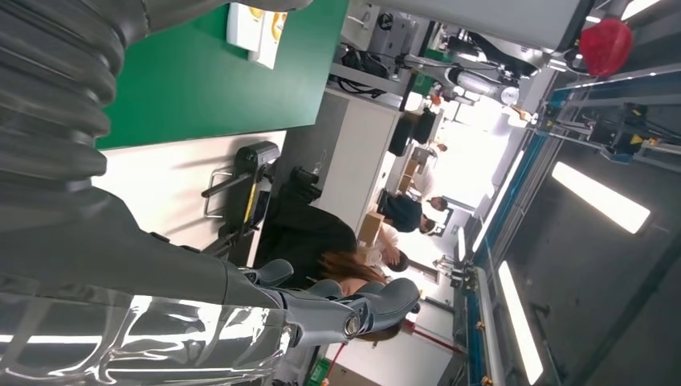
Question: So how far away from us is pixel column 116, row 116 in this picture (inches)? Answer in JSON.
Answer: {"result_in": 14.9}

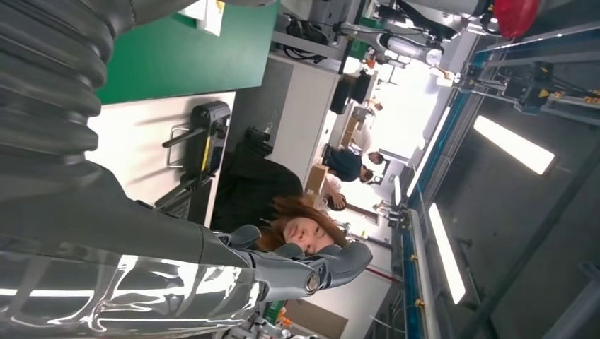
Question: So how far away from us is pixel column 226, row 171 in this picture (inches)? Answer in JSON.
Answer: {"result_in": 50.9}

